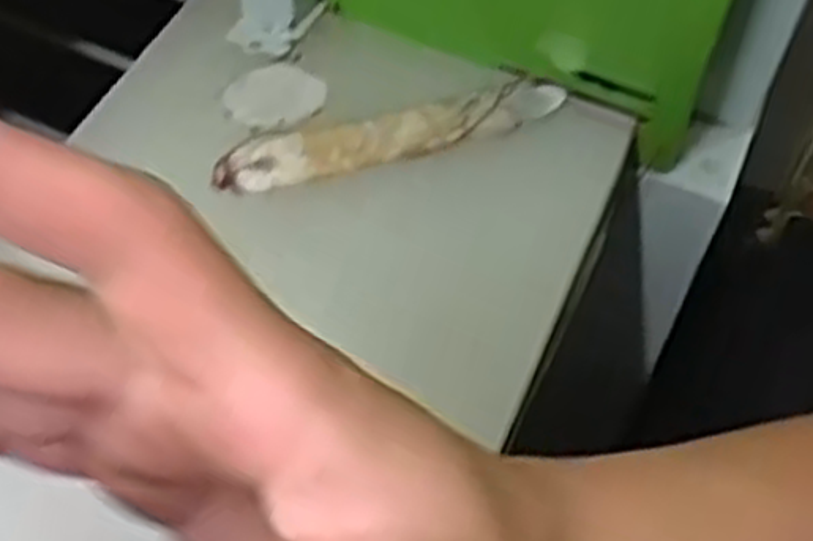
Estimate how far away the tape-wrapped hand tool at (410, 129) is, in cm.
54.8
